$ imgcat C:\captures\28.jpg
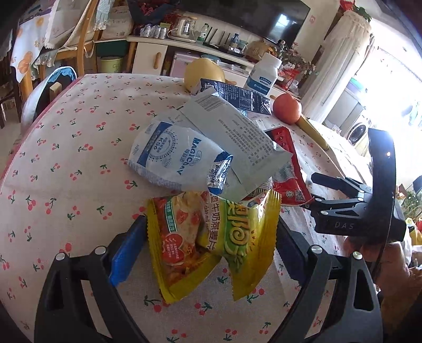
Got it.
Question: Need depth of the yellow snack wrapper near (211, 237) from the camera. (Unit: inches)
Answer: 3.5 inches

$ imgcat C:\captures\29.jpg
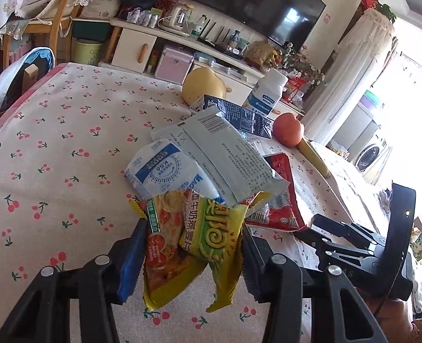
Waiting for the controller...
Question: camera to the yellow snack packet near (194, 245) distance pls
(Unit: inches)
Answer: 3.8 inches

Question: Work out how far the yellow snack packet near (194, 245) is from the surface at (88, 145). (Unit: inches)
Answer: 6.3 inches

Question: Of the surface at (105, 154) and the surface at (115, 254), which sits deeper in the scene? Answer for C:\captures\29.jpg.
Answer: the surface at (105, 154)

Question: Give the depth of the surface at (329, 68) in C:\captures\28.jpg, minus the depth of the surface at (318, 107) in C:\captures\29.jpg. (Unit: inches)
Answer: -21.4 inches

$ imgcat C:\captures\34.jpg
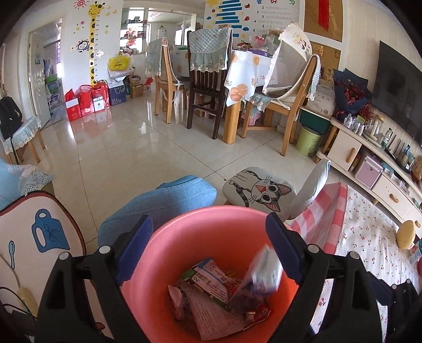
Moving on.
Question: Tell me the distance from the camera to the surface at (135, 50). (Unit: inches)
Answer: 89.3 inches

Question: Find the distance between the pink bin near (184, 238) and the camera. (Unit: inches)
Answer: 8.2 inches

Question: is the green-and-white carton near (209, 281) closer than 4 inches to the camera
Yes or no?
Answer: no

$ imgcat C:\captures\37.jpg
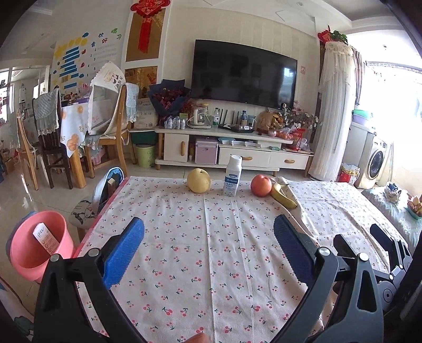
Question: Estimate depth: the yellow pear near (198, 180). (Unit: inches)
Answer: 20.6 inches

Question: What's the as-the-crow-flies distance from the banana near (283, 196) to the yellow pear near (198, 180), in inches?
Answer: 11.7 inches

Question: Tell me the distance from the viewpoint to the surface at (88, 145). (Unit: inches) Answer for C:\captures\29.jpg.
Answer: 7.0 inches

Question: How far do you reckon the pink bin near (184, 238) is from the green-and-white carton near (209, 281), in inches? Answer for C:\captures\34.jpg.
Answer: 4.6 inches

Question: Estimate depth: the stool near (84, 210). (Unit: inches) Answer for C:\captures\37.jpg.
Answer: 24.4 inches

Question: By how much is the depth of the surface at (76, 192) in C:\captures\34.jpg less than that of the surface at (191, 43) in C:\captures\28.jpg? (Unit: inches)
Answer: 7.9 inches

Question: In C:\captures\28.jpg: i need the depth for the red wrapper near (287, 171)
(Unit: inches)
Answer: 6.2 inches

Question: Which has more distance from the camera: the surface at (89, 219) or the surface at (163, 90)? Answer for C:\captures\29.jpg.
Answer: the surface at (163, 90)

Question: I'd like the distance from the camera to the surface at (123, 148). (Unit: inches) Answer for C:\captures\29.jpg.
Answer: 7.8 inches

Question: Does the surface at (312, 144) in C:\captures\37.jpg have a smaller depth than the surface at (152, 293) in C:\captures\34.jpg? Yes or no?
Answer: no

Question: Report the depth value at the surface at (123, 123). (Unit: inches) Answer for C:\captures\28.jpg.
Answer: 7.1 inches

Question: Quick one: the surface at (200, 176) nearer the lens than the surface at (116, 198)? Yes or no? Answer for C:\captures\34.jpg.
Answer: no

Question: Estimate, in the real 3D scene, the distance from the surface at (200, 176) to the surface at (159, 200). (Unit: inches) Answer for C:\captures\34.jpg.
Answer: 30.6 inches

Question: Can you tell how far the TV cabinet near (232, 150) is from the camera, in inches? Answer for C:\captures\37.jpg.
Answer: 62.6 inches

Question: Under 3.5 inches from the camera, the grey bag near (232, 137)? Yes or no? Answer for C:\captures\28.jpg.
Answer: no

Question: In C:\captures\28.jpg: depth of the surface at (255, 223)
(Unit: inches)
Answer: 3.4 inches

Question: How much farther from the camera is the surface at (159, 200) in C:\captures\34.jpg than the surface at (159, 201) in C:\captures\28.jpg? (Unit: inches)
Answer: 5.6 inches

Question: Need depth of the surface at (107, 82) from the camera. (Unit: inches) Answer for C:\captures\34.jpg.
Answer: 81.0 inches

